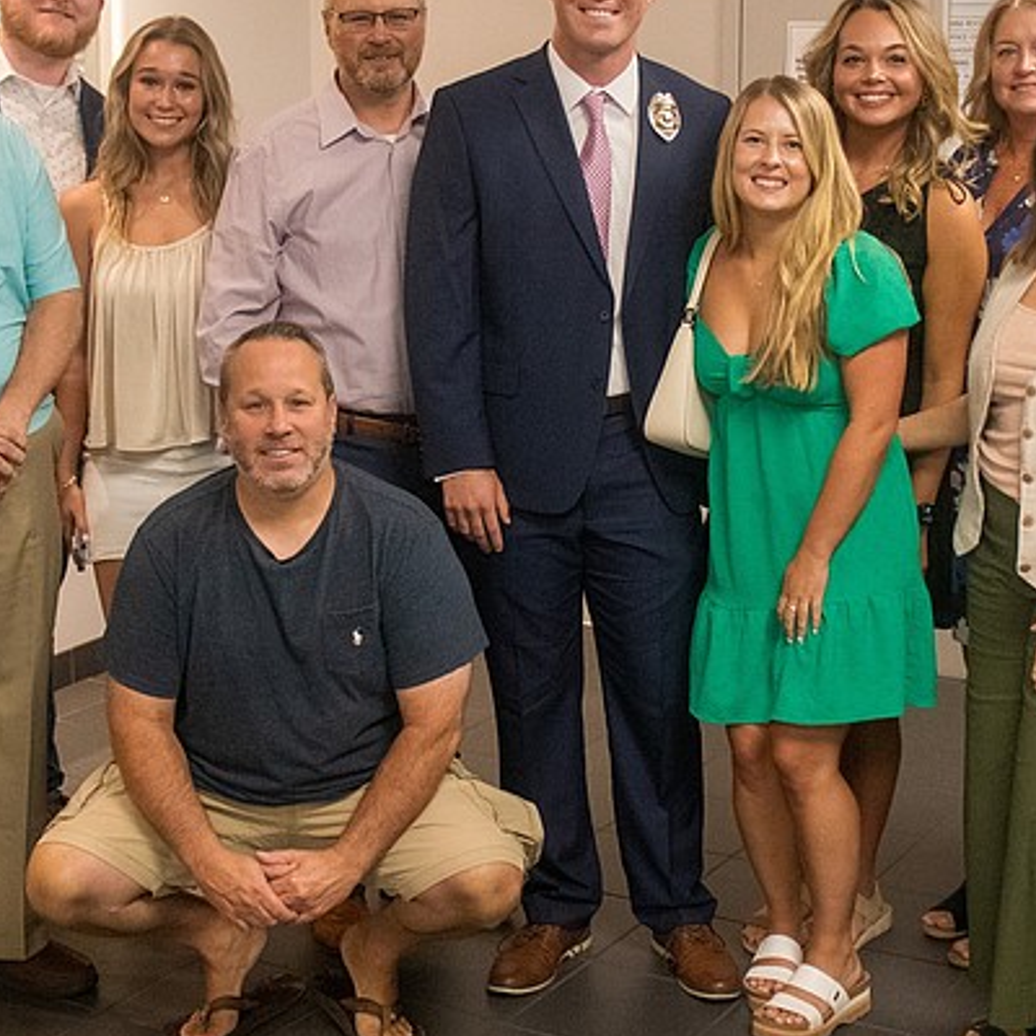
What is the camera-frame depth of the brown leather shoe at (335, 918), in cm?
343.4
